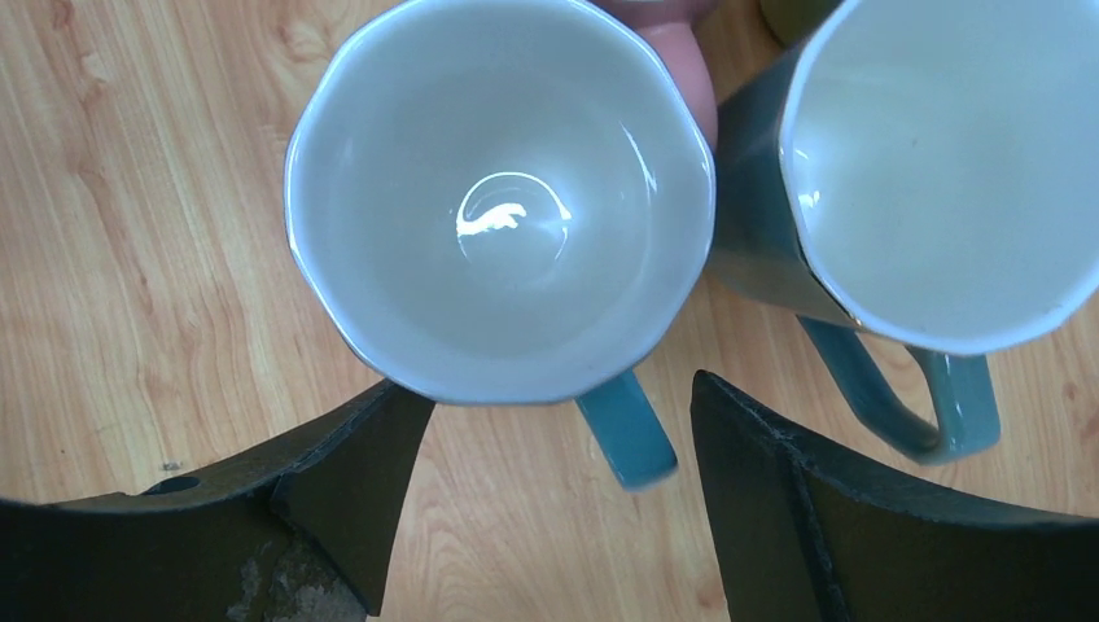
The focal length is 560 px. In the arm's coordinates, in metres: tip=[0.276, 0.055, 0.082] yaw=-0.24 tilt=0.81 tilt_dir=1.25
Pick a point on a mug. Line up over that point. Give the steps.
Mug: pixel (910, 136)
Where the gripper would land: (554, 382)
Offset right in the image ≈ 0.101 m
Offset up in the image ≈ 0.068 m
Image right, in the arm's axes = (cos(yaw), sin(yaw)) = (cos(-0.24), sin(-0.24)) = (0.971, -0.238)
Image up, in the arm's axes = (-sin(yaw), cos(yaw)) = (0.238, 0.971)
Move = offset right * image right + offset up * image up = 0.101 * (0.971, -0.238) + 0.068 * (0.238, 0.971) = (0.114, 0.042) m
Goal = tip + move = (0.276, 0.055) + (0.114, 0.042) = (0.390, 0.097) m
Length of the move = sqrt(0.114^2 + 0.042^2) = 0.121 m
Lined up already (within 0.02 m)? 0.121 >= 0.02, so no
